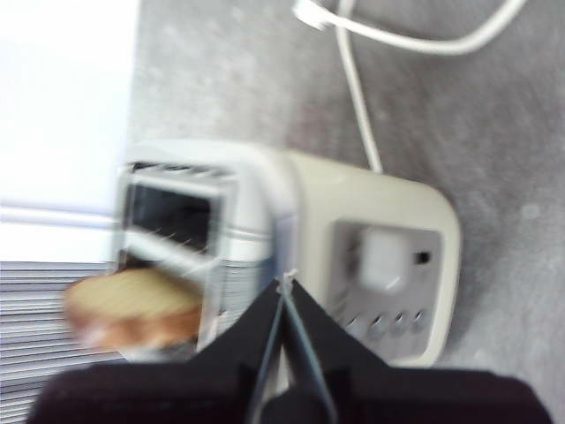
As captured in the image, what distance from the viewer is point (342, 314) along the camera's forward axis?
0.207 m

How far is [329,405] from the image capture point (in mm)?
71

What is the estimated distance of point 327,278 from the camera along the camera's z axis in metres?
0.196

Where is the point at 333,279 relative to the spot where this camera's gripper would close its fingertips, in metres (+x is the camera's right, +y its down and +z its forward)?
(0.022, 0.008, 0.064)

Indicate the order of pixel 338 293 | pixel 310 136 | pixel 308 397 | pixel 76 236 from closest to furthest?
1. pixel 308 397
2. pixel 338 293
3. pixel 310 136
4. pixel 76 236

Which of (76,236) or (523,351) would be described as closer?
(523,351)

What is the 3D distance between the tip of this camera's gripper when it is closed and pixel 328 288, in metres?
0.068

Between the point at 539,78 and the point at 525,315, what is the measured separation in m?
0.161

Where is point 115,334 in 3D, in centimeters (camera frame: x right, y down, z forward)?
(-9.4, 6.6, 21.5)

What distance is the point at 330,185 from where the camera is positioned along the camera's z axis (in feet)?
0.665

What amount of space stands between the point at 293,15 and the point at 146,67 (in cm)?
47.2

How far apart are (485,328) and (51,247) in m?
1.538

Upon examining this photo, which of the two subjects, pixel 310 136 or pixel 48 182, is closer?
pixel 310 136

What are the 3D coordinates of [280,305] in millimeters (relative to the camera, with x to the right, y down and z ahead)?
(-3, 26, 109)

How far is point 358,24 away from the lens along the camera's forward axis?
0.386 m

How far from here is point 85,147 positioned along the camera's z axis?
138.7cm

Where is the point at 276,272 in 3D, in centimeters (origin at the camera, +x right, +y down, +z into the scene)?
(-0.6, 2.9, 18.8)

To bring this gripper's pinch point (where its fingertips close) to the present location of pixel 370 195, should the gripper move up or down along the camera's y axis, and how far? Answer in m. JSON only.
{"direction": "up", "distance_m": 0.034}

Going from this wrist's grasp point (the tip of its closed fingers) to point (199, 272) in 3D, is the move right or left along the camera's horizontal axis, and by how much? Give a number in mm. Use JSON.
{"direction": "left", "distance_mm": 53}

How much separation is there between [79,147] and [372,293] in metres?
1.415

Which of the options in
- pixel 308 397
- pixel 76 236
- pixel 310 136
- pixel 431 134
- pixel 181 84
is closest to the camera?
pixel 308 397

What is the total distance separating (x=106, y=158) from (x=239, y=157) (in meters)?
1.387

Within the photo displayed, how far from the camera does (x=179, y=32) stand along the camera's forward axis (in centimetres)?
72.1

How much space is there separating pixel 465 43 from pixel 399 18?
7.7cm

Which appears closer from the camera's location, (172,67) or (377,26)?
(377,26)

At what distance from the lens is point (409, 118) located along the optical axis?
347 millimetres

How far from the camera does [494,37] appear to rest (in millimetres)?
296
